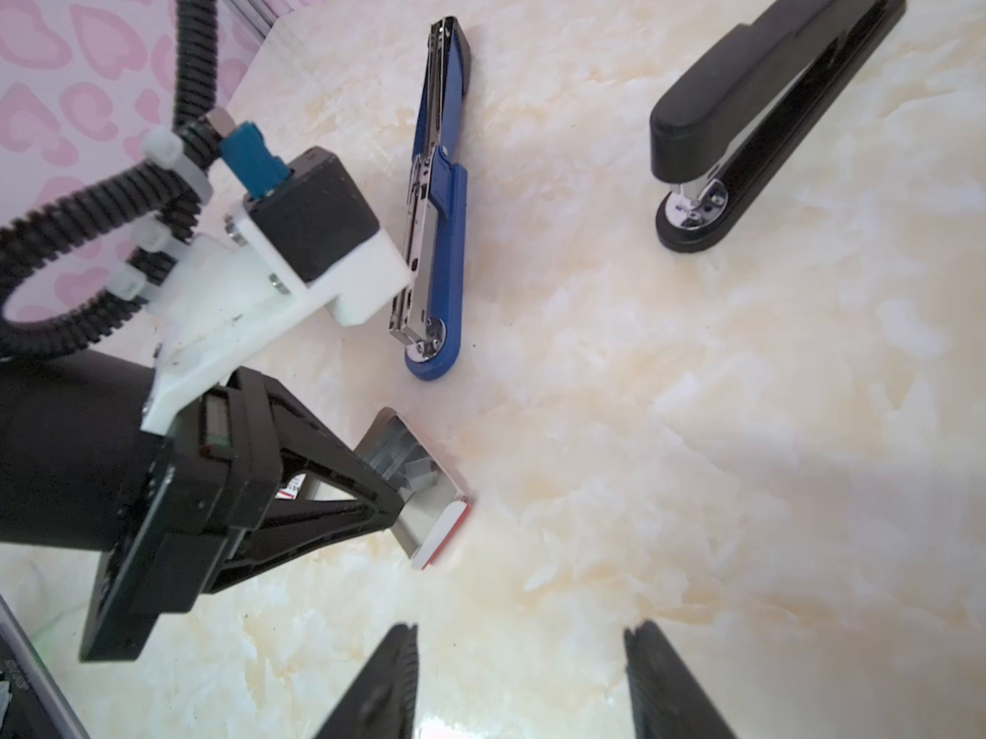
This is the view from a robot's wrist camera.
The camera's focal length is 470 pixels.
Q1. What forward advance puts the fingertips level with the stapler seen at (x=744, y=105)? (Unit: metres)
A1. Approximately 0.153 metres.

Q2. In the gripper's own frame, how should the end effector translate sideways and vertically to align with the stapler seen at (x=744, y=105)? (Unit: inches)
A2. In gripper coordinates, pointing the fingers straight at the stapler seen at (x=744, y=105) calls for a shift of 3.7 inches to the right and 3.7 inches up.

